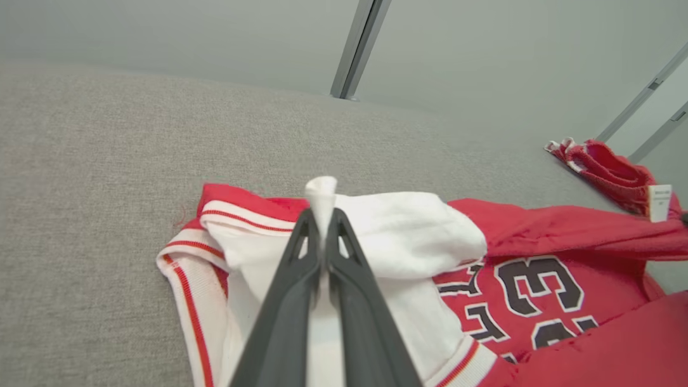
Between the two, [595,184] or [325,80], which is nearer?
[595,184]

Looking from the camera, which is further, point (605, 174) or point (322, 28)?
point (322, 28)

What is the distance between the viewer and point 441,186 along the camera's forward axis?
0.297 metres

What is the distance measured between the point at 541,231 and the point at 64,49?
2.254 feet

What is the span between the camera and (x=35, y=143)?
193mm

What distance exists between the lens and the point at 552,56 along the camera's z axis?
0.806 m

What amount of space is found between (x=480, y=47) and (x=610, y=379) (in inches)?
28.39

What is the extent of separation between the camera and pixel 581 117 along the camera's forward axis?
1.028 metres

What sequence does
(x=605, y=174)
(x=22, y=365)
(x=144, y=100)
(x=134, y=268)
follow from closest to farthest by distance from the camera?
(x=22, y=365) → (x=134, y=268) → (x=144, y=100) → (x=605, y=174)

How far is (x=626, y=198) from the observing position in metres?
0.406

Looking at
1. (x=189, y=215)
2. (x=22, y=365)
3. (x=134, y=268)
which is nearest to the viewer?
(x=22, y=365)

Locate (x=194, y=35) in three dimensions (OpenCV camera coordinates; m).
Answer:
(-0.260, -0.273, 0.507)

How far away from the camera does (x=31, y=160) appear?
0.598 feet

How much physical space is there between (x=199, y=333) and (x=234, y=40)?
0.538 metres

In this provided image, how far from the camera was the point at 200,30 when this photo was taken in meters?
0.503

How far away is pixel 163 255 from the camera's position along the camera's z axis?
0.160 metres

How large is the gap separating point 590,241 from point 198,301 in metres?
0.272

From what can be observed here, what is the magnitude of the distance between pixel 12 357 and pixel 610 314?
362 millimetres

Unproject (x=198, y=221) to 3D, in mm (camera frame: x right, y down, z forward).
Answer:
(-82, 16, 171)

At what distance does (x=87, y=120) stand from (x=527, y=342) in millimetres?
346

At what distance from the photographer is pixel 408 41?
2.173ft

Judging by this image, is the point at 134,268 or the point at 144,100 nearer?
the point at 134,268

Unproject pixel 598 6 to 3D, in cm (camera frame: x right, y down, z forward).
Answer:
(61.7, -45.2, 72.3)
